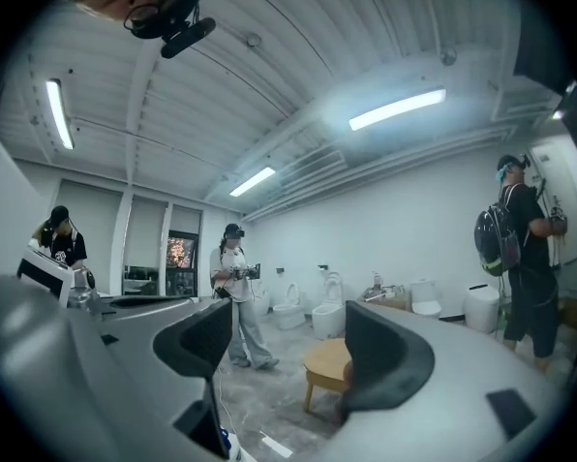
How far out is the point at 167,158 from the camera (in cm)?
191.5

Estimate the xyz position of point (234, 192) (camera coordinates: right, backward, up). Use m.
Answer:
(-1.060, -2.732, 0.762)

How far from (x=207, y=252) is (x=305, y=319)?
2655 millimetres

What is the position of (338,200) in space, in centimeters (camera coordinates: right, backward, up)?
(99.6, -279.2, 61.9)

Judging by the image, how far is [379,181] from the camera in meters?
2.308

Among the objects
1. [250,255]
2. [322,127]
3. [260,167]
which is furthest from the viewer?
[250,255]

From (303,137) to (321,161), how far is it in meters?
0.509

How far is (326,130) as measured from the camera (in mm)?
1781

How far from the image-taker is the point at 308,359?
0.798 m

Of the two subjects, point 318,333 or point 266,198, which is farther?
point 266,198

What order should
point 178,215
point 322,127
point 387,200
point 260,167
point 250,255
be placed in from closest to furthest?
point 322,127, point 387,200, point 260,167, point 178,215, point 250,255

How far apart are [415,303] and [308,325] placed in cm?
177.5

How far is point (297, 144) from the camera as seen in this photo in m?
2.064

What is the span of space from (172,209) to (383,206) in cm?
439.7

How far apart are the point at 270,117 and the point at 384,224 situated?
7.687ft

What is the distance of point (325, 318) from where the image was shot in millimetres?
1833

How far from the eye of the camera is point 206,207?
3418 mm

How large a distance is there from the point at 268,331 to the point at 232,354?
1.073 meters

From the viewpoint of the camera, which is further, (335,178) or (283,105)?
(335,178)

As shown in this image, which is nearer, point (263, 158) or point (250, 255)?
point (263, 158)

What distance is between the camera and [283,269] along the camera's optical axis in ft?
11.168

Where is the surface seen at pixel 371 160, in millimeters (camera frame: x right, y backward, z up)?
(1562, -2374, 1335)

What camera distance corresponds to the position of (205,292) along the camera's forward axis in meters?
2.969
